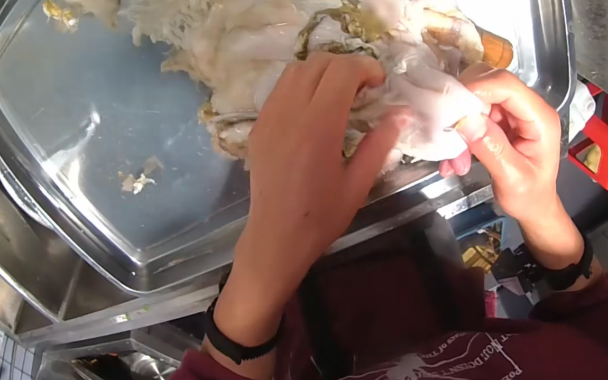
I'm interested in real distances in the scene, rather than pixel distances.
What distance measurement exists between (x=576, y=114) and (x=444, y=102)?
1073 millimetres

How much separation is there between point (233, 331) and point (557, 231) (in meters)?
0.27

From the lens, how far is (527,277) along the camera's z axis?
27.0 centimetres

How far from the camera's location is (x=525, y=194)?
0.17 metres

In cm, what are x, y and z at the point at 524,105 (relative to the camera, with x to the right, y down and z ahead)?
(12.1, -4.5, 14.5)

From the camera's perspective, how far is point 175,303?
18.34 inches

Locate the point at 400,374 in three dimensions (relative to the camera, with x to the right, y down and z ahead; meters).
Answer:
(0.076, 0.164, 0.243)

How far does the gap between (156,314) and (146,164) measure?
1.069ft

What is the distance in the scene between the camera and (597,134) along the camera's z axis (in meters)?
0.94

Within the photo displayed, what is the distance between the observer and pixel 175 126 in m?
0.28

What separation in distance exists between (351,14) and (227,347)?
27.3cm

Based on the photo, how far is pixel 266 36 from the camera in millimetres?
218

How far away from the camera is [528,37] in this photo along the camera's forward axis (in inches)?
9.16

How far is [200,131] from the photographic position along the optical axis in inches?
11.19

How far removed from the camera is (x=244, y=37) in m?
0.22

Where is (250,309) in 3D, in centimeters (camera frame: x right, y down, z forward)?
(-3.9, 8.2, 21.3)
